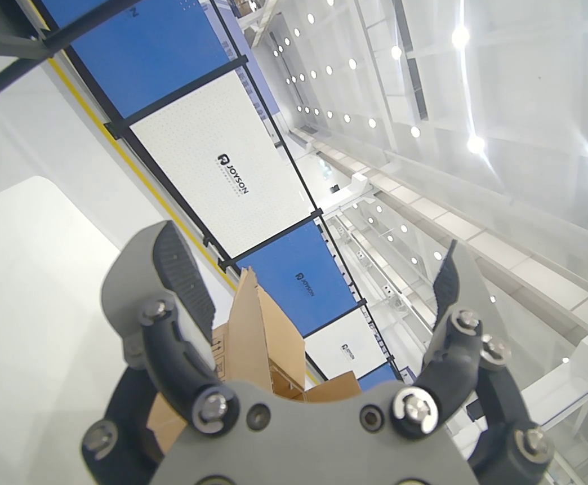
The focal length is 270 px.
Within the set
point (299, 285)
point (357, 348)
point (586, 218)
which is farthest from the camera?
point (586, 218)

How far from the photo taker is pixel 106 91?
1.963m

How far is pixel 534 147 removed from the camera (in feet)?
17.625

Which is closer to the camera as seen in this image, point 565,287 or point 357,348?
point 357,348

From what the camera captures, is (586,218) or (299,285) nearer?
(299,285)

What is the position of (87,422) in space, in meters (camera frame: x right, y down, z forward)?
(-0.244, 0.212, 0.327)

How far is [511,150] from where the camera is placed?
5912 mm

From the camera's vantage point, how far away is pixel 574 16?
3.259 metres

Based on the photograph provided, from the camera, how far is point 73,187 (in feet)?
4.726

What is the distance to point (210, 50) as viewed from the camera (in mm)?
1912

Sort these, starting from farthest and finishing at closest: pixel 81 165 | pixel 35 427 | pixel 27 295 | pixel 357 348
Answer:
pixel 357 348 > pixel 81 165 > pixel 27 295 > pixel 35 427

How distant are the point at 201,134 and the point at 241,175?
18.41 inches

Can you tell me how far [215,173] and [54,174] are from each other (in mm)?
1205

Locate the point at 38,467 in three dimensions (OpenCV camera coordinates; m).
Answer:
(-0.240, 0.211, 0.251)

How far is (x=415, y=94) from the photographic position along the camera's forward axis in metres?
7.506

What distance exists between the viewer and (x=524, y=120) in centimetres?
519.4

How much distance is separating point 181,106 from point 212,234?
46.08 inches

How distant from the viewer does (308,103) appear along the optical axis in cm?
1244.9

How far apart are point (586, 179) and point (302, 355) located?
7.473 meters

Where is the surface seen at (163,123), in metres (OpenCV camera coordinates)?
(-1.050, -0.952, 2.152)

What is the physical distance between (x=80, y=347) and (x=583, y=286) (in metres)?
9.680

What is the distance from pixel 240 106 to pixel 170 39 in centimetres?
64.0

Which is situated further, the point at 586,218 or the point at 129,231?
the point at 586,218
